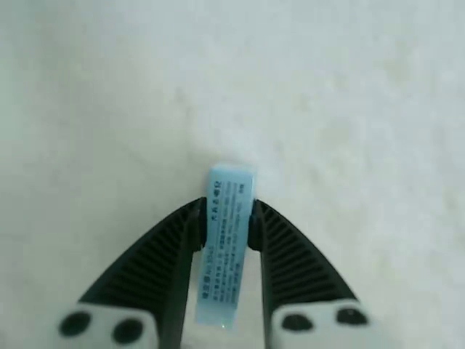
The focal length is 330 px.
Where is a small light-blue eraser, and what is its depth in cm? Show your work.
Location: (231, 190)
Opposite edges: (218, 325), (232, 167)
Apparent size = sqrt((232 - 218)^2 + (325 - 167)^2) = 159 px
True size ≈ 6.8 cm
Distance from the camera = focal length * true size / apparent size = 330 * 6.8 / 159 = 14.1 cm
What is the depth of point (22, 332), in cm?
17.0
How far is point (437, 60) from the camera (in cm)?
13.3
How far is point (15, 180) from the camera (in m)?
0.159
